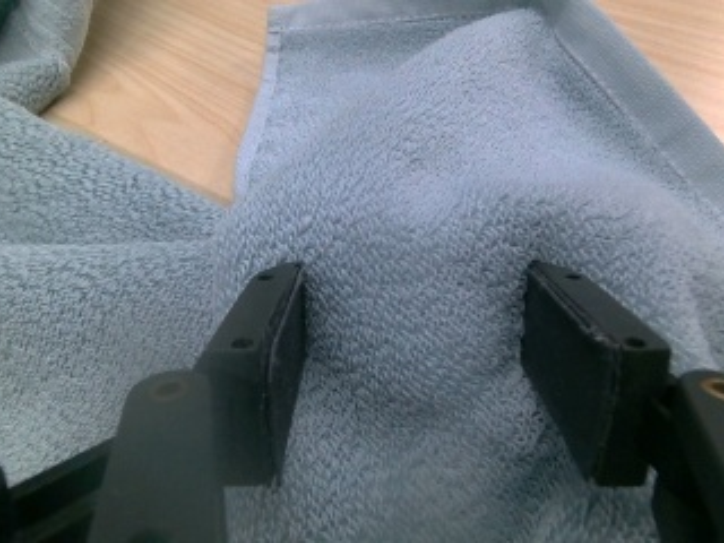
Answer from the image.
Operator: Distance from camera: which is greater, the surface at (x=35, y=177) or the surface at (x=406, y=308)?
A. the surface at (x=35, y=177)
B. the surface at (x=406, y=308)
Robot: A
Operator: Need the closer of the surface at (x=519, y=259) and the surface at (x=664, y=116) to the camera.
A. the surface at (x=519, y=259)
B. the surface at (x=664, y=116)
Robot: A
Operator: What's the depth to the surface at (x=19, y=315)?
A. 19.5 centimeters
B. 27.8 centimeters
C. 13.6 centimeters
D. 9.5 centimeters
Robot: C
Operator: What distance separates the surface at (x=406, y=308) from the surface at (x=35, y=177)?
A. 5.6 centimeters
B. 24.6 centimeters
C. 15.0 centimeters
D. 9.1 centimeters
Robot: C
Operator: Of the two, the surface at (x=354, y=243) and the surface at (x=80, y=80), which one is farther back?
A. the surface at (x=354, y=243)
B. the surface at (x=80, y=80)
Robot: B
Operator: Can you measure the surface at (x=80, y=80) to the surface at (x=519, y=259)?
A. 22.1 centimeters
B. 73.8 centimeters
C. 40.4 centimeters
D. 134.7 centimeters
Robot: A
